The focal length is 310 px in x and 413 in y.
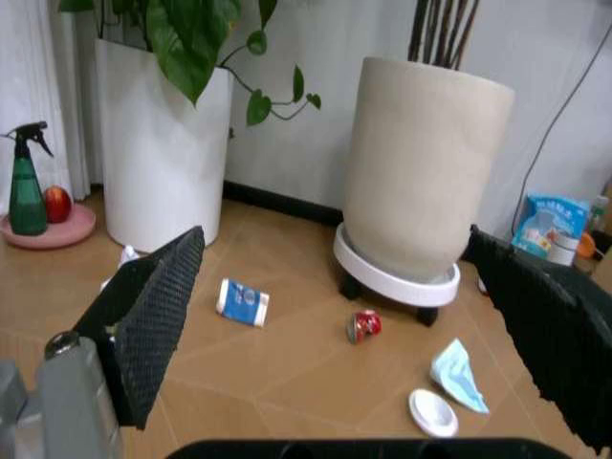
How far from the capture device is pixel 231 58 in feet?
3.971

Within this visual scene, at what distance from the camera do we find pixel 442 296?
838 mm

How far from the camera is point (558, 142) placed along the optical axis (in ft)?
3.850

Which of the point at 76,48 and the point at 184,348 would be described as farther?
the point at 76,48

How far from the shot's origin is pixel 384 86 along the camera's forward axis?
761mm

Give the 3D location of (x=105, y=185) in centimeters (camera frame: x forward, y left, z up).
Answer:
(88.1, 56.8, 10.5)

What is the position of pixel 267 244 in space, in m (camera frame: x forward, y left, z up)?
(1.081, 0.123, -0.029)

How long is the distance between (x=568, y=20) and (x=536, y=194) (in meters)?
0.470

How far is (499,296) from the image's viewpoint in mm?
104

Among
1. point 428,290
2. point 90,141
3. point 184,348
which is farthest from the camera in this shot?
point 90,141

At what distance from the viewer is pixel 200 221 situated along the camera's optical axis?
0.930 metres

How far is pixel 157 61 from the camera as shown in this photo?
29.09 inches

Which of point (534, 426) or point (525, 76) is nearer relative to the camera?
point (534, 426)

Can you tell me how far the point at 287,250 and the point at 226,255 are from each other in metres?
0.217

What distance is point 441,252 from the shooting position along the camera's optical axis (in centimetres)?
79.1

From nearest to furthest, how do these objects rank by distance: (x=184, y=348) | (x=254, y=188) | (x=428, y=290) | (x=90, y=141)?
(x=184, y=348) → (x=428, y=290) → (x=90, y=141) → (x=254, y=188)

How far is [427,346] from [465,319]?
222 millimetres

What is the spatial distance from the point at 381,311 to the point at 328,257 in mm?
264

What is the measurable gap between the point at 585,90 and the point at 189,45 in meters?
1.379

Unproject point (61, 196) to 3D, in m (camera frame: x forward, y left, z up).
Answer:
(0.893, 0.707, 0.082)

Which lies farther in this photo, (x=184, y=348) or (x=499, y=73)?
(x=499, y=73)

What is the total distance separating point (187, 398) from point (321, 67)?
3.275 feet

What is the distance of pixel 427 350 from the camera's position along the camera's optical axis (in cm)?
78.9
